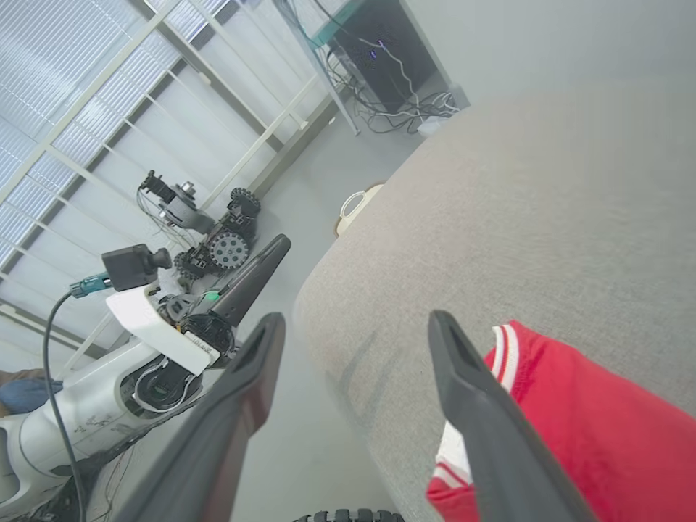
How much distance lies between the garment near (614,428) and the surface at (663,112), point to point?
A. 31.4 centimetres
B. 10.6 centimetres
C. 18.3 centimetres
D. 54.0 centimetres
A
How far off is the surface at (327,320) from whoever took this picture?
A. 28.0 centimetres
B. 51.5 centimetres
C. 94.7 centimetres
B
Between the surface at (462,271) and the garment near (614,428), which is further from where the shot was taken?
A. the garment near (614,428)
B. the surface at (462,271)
B
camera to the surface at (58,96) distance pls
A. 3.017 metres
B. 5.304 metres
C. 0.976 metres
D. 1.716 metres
D
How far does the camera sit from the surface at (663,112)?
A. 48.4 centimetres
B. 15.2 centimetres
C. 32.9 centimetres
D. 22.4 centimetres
C
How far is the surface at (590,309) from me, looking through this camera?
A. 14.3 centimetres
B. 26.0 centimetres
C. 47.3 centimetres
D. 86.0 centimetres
B
